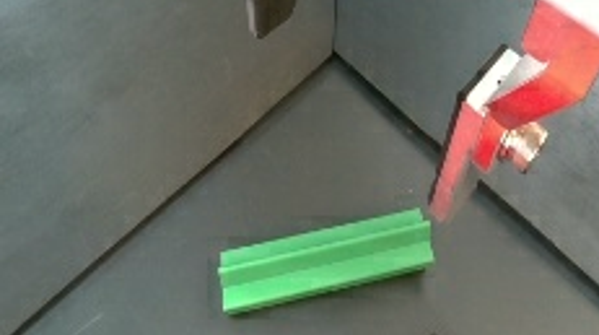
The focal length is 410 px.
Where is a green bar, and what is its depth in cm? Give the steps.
Position in the image: (366, 250)
Edge pixels: (221, 284), (429, 238)
Size in the image = sqrt((429 - 221)^2 + (284 - 238)^2) = 213 px
Physical size ≈ 15.0 cm
Depth = focal length * physical size / size in the image = 410 * 15.0 / 213 = 28.9 cm
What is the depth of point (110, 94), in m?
0.307
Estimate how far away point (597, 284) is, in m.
0.304
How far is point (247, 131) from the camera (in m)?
0.373
